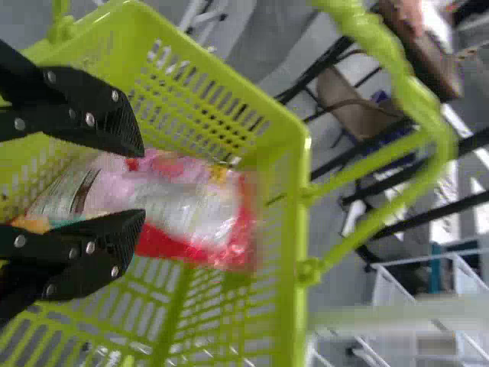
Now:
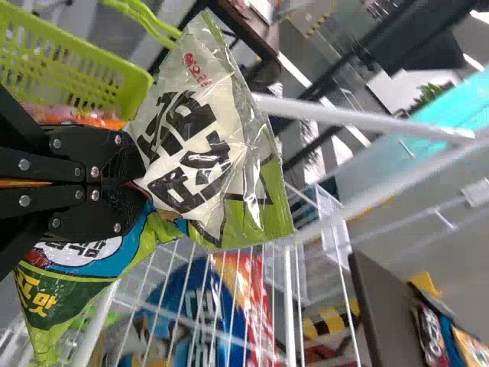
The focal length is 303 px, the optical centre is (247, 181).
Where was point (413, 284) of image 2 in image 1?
out of view
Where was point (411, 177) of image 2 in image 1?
out of view
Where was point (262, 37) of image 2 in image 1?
[441, 73]
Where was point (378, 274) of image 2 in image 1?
out of view
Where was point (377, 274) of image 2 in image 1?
out of view
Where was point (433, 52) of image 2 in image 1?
out of view
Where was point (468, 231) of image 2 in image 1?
out of view
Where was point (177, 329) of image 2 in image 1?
out of view
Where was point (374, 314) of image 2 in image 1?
out of view
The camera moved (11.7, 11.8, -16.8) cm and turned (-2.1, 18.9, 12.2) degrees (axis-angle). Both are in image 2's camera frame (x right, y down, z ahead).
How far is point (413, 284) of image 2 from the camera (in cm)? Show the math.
Same point in image 1: out of view, so can't triangulate
Estimated depth ≈ 141.5 cm
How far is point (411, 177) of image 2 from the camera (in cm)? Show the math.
Same point in image 1: out of view, so can't triangulate
Estimated depth ≈ 40.0 cm
